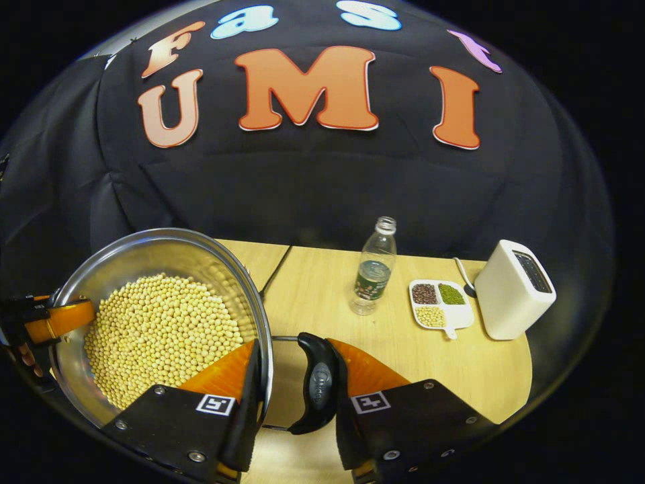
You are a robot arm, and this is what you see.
what depth is point 283,107 at
A) 0.849 m B) 0.238 m C) 0.450 m D) 1.602 m

C

If you stretched a string from point 197,411 straight to the light wooden table @ 330,282, how long would it be?
A) 0.283 m B) 0.842 m C) 0.488 m D) 1.452 m

C

Is point 443,186 or is point 418,237 the farther one from the camera?
A) point 418,237 B) point 443,186

A

Is point 197,411 less than 0.03 m from the camera?
A) Yes B) No

B

How much distance separates the camera from the light wooden table @ 330,282?
A) 0.530 m B) 0.252 m

A

Find the distance between point 373,223 and point 222,386.
A) 0.093 m B) 0.332 m C) 0.176 m D) 0.627 m

D

Which object, point 373,223 or point 408,136, has more distance to the camera?
A) point 408,136 B) point 373,223

B

How far into the scene is point 222,386, counting from the camera?
A) 0.266 m B) 0.139 m C) 0.073 m

C

